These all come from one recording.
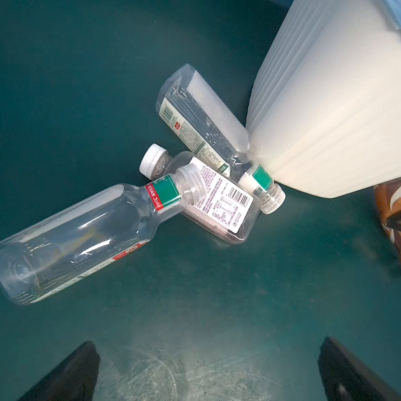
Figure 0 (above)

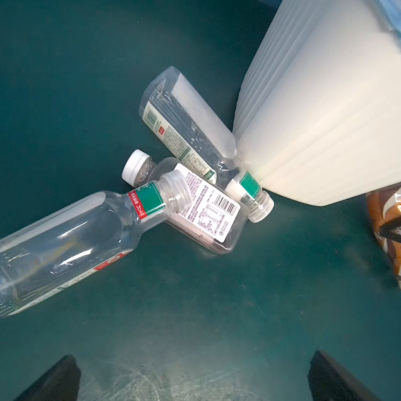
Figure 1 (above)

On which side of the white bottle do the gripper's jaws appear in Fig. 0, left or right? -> right
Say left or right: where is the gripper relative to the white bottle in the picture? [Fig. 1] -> right
